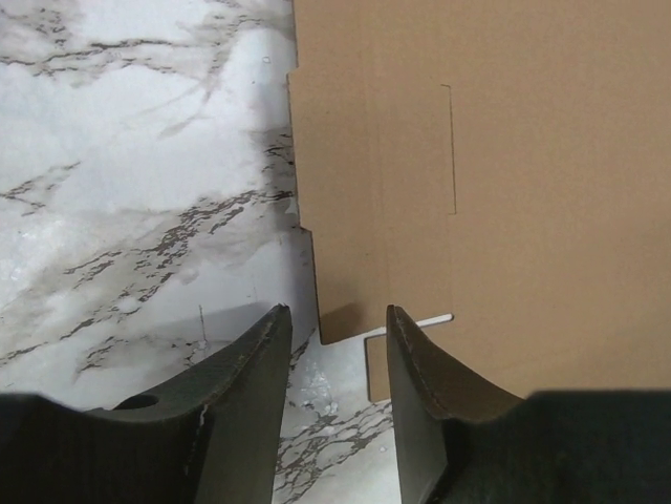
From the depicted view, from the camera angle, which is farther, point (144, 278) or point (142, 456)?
point (144, 278)

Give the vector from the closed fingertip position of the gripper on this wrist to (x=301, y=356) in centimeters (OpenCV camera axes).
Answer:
(-1.3, 1.7, 1.3)

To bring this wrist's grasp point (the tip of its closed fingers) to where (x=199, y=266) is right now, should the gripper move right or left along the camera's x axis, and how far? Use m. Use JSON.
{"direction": "left", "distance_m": 0.044}

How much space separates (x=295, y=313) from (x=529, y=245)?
11.0cm

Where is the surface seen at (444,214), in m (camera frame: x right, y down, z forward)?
(0.043, -0.015, 0.180)

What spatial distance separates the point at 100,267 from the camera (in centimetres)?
13.8

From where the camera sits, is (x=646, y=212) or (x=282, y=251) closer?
(x=282, y=251)

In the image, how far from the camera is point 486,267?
0.189 m

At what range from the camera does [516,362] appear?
199 mm

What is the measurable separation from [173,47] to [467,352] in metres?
0.156

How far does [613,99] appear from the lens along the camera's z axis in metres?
0.210

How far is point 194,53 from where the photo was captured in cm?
14.3

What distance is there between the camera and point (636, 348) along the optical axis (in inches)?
9.01

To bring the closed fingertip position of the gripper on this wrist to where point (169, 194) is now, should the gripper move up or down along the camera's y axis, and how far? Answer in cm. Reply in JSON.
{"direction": "up", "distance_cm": 3.8}

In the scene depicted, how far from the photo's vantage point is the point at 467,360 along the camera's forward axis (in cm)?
18.9

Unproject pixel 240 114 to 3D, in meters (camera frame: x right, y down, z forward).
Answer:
(-0.031, -0.044, 0.149)

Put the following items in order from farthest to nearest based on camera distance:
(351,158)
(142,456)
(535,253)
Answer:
(535,253) > (351,158) > (142,456)

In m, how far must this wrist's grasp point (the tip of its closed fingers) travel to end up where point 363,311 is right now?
0.022

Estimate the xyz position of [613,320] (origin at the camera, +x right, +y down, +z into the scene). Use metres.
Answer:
(0.141, 0.035, 0.221)

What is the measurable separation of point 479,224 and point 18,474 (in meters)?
0.175

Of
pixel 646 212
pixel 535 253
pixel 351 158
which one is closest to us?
pixel 351 158

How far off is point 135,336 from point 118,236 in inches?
1.22

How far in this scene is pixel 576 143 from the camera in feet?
0.666

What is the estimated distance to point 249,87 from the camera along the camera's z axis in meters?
0.150

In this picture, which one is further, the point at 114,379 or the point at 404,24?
the point at 404,24

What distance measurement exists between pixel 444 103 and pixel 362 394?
117mm

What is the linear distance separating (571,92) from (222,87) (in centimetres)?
15.4
